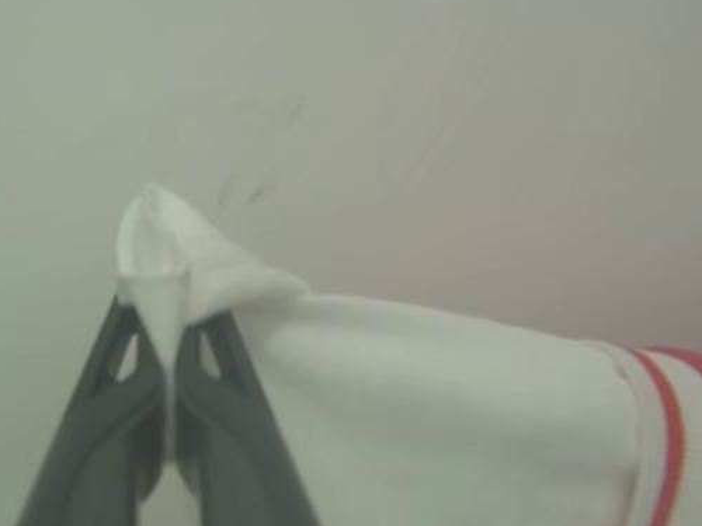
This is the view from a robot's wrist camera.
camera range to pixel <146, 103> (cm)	23.6
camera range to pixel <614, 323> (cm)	32.1
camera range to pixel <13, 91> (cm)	22.3
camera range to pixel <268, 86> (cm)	24.4
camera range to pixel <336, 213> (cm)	27.1
